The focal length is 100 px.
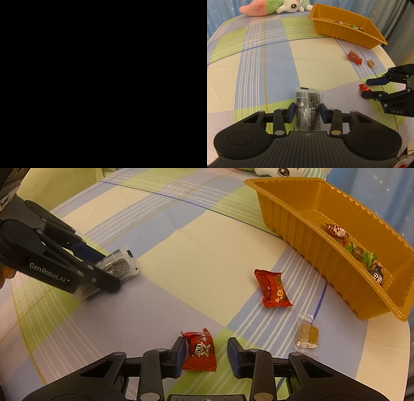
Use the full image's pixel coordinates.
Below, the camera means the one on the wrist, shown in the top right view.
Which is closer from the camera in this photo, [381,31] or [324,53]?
[324,53]

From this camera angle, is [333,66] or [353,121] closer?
[353,121]

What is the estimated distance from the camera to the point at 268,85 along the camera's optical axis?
18.9cm

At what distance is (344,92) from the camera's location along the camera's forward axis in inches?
7.76

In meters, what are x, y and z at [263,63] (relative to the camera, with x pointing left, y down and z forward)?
(0.109, -0.046, 0.216)

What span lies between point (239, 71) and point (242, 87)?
2.11 inches

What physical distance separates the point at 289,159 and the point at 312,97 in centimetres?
11.9

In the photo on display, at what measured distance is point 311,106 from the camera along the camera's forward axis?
147 mm

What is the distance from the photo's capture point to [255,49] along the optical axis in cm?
23.8

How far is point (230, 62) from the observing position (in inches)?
8.21

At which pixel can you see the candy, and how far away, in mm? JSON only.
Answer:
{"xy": [364, 87], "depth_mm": 192}

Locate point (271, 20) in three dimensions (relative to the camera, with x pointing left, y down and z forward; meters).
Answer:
(0.158, -0.264, 0.330)

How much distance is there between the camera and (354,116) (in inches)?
3.20

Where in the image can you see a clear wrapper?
(308, 105)

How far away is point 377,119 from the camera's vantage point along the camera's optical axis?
169 mm

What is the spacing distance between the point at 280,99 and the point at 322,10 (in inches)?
15.87

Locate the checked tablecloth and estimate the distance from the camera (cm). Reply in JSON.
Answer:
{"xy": [258, 64], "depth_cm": 21.2}

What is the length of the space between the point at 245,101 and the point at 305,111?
0.412 feet

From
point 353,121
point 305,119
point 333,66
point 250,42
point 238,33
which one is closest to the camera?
point 353,121

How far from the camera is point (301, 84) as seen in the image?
0.198 m
